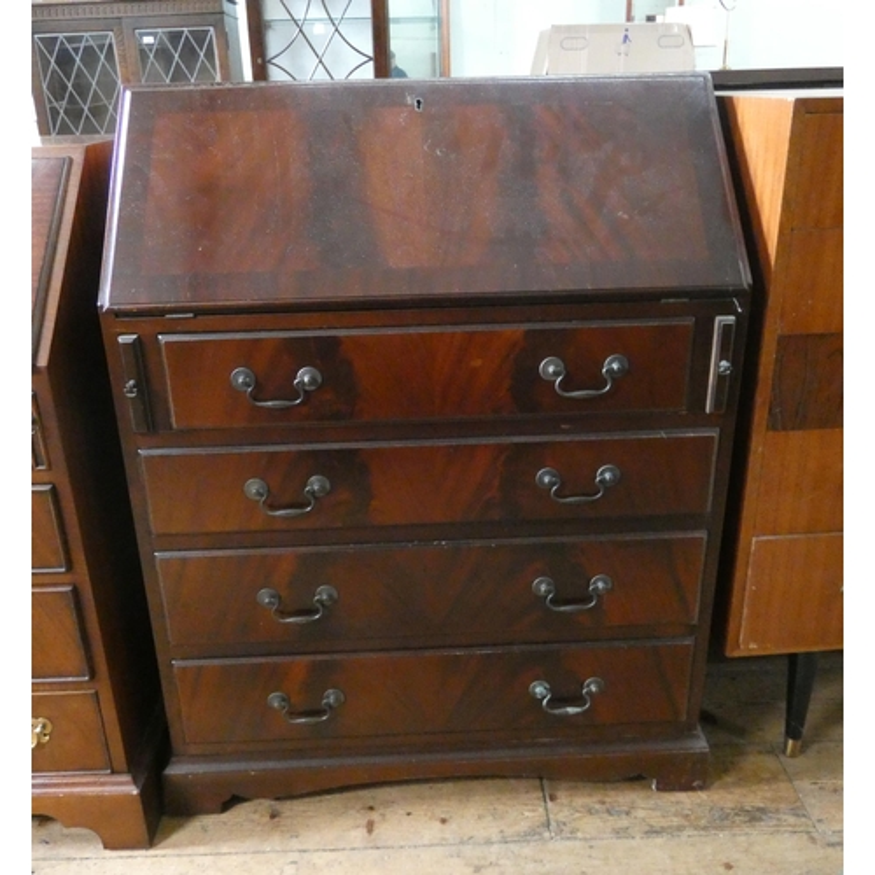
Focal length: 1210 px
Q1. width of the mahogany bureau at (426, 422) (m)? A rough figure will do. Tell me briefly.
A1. Around 0.8 m, I'd say.

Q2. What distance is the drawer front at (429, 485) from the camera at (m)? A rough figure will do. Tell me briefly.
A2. 1.7 m or so.

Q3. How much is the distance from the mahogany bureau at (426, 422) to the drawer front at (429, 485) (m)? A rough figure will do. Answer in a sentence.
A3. It comes to 0.1 m.

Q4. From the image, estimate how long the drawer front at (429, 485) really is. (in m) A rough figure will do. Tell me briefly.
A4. Looks like 0.8 m.

